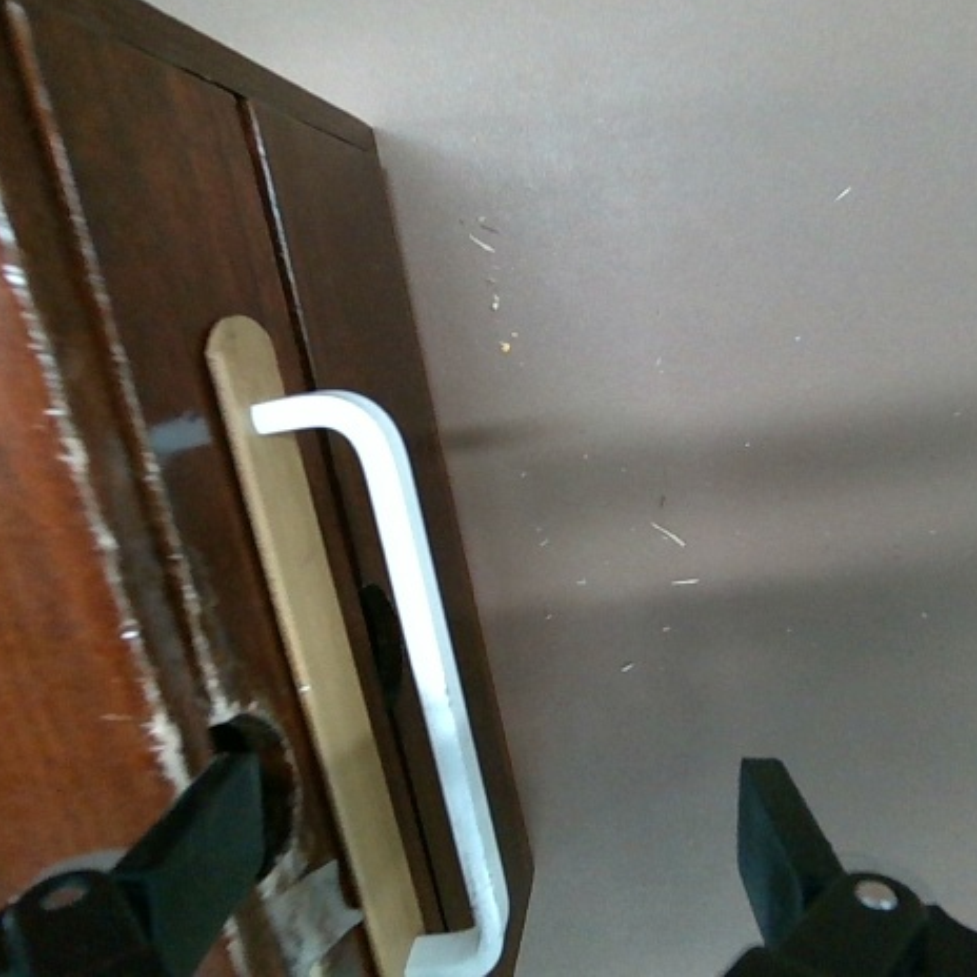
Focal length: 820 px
how much further does the gripper need to advance to be level with the white U-shaped bar handle
Answer in inches. Reply in plain English.
Answer:
Estimated 1.2 inches.
Please tell me if, in the camera image, the end effector must shift up or down to be aimed at the white U-shaped bar handle. Reply in plain English.
Answer:
Shift up.
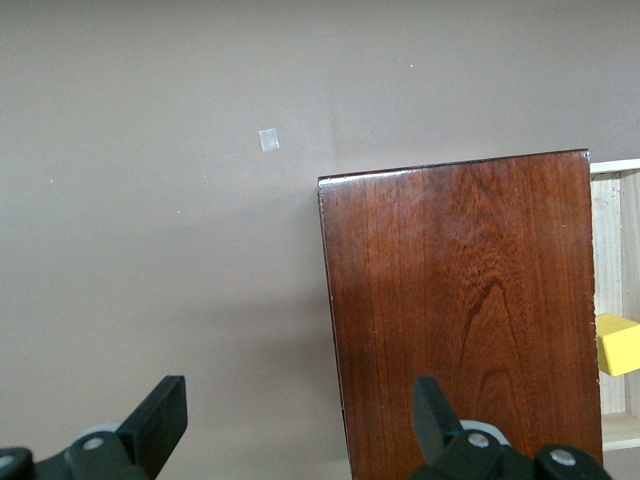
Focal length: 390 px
how much further does the gripper need to advance to be level with the yellow cube
Answer in inches. Reply in plain English.
Answer:
Estimated 10.2 inches.
